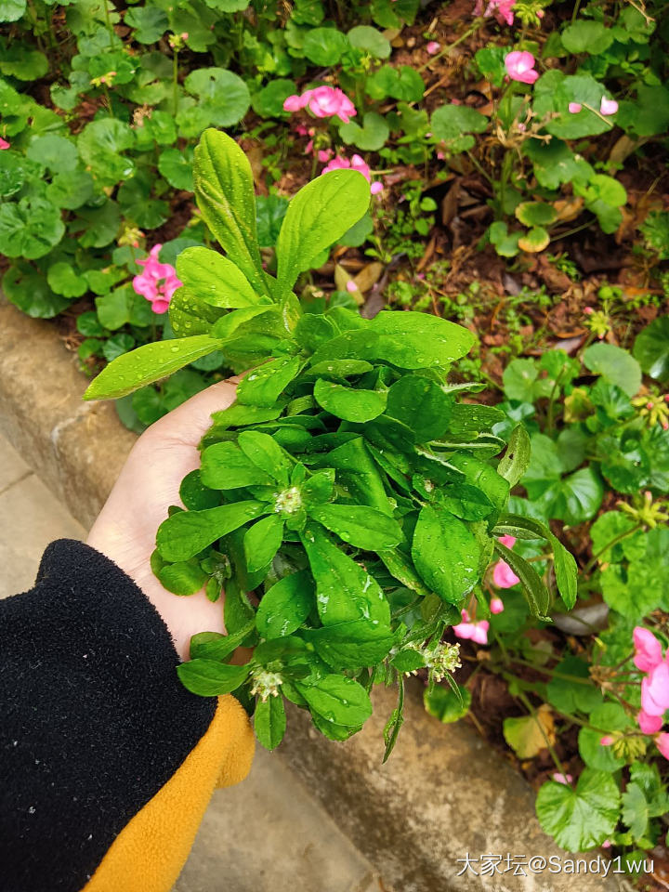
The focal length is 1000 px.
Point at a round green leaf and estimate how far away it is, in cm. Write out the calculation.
Position in the image: (580, 810)
Endpoints: (542, 828), (619, 792)
Apparent size = sqrt((619 - 542)^2 + (828 - 792)^2) = 85 px
Actual size: about 4.7 cm
Depth = focal length * actual size / apparent size = 1000 * 4.7 / 85 = 55.3 cm
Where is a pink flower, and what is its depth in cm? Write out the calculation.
Position in the image: (322, 103)
Endpoints: (285, 99), (354, 106)
Apparent size = sqrt((354 - 285)^2 + (106 - 99)^2) = 69 px
Actual size: about 4.5 cm
Depth = focal length * actual size / apparent size = 1000 * 4.5 / 69 = 65.2 cm
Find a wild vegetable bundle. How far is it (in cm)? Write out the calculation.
Position in the image: (323, 469)
Endpoints: (230, 139), (388, 753)
Apparent size = sqrt((388 - 230)^2 + (753 - 139)^2) = 634 px
Actual size: about 24.5 cm
Depth = focal length * actual size / apparent size = 1000 * 24.5 / 634 = 38.6 cm
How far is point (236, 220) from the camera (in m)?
0.431
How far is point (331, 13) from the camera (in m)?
0.783
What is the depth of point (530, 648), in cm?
61.6
